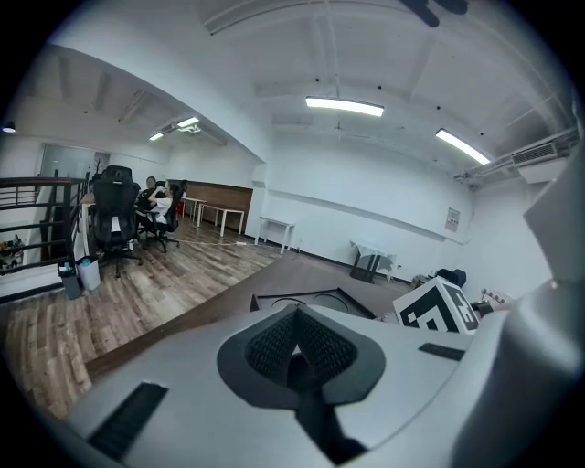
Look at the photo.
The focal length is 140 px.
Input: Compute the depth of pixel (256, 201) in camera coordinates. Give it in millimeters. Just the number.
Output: 3946
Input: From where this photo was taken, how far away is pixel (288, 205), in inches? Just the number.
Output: 152.3
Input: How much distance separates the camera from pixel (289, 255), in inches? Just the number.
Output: 138.3
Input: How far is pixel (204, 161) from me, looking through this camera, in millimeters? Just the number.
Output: 4475
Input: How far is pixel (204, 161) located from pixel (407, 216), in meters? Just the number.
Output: 7.036
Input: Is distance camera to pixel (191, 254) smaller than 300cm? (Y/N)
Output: Y.
